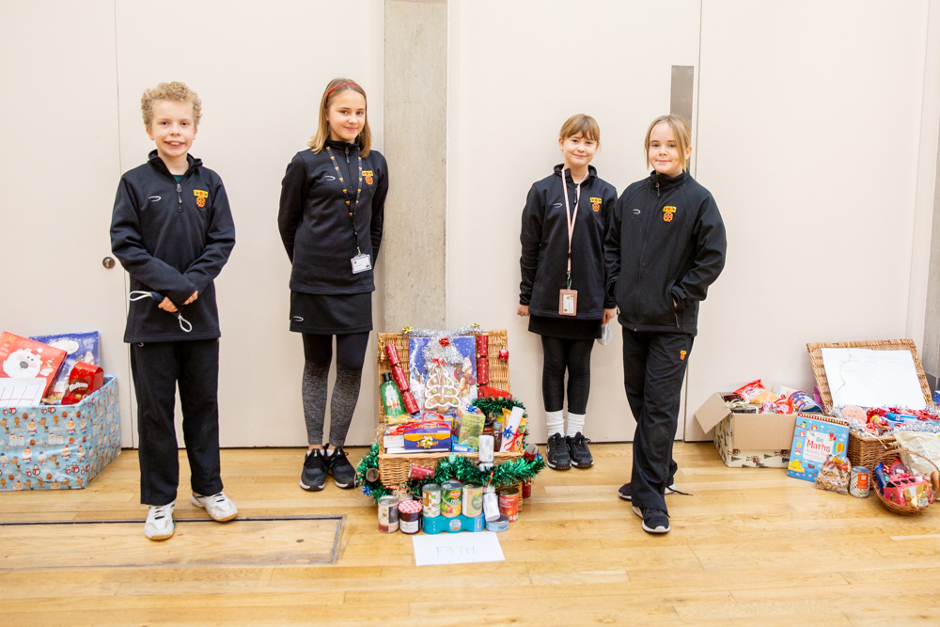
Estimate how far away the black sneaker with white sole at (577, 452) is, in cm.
308.2
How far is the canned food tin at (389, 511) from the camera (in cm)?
243.9
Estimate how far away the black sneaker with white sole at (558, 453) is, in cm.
306.1
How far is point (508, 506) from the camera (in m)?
2.52
